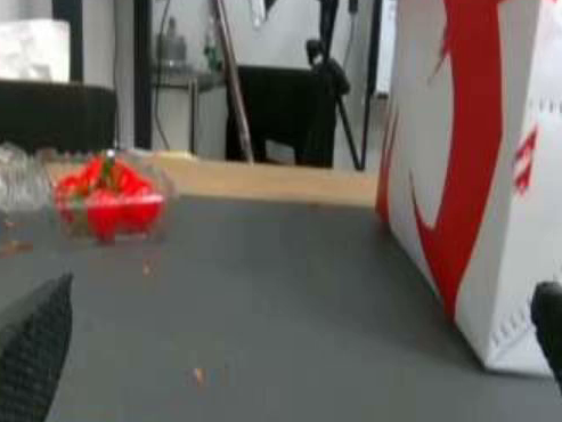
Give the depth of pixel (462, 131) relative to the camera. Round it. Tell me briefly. Pixel (462, 131) lies at roughly 31 cm from the camera.
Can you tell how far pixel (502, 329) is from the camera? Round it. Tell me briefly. Seen from the camera, pixel (502, 329) lies at a depth of 26 cm.
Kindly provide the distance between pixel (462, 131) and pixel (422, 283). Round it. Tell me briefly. Between pixel (462, 131) and pixel (422, 283), the distance is 10 cm.
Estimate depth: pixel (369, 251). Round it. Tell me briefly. The z-distance from the camera to pixel (369, 251) is 43 cm.
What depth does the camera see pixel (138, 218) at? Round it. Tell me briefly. Pixel (138, 218) is at a depth of 43 cm.
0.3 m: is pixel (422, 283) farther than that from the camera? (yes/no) yes
